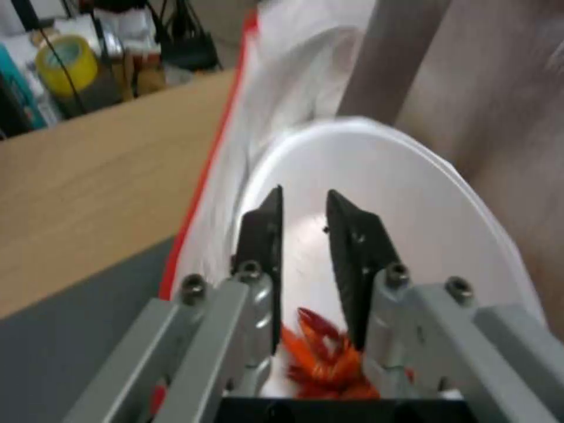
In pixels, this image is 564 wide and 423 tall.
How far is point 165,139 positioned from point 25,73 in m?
0.51

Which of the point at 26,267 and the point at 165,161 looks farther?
the point at 165,161

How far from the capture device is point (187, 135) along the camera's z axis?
0.50m

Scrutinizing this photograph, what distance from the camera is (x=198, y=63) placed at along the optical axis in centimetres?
159.3

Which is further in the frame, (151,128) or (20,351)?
(151,128)

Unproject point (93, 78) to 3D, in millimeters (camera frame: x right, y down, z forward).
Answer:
(-503, -270, 753)

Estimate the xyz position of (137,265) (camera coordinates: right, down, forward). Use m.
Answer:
(-0.193, 0.053, 0.380)

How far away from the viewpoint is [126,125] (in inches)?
19.97

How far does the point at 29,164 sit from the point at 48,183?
5.2 cm

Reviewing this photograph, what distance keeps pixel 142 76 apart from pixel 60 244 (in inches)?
49.56

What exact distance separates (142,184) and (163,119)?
0.394 feet

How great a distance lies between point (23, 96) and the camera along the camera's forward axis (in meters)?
0.70

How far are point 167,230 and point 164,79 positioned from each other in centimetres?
125.2

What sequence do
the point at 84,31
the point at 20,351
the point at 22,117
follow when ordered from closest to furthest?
the point at 20,351
the point at 22,117
the point at 84,31

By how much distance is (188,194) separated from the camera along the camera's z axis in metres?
0.44

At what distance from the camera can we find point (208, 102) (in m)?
0.55

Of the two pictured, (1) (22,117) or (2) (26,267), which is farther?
(1) (22,117)

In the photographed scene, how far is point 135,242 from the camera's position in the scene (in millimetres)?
398

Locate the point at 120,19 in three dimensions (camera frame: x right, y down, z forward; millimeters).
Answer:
(-824, -742, 1440)

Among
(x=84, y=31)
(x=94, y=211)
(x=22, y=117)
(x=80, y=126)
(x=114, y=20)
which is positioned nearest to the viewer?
(x=94, y=211)

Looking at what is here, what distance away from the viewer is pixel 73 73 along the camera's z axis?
71.1 cm

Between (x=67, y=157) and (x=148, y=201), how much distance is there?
16.2cm

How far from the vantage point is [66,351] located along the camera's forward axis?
32.6 centimetres
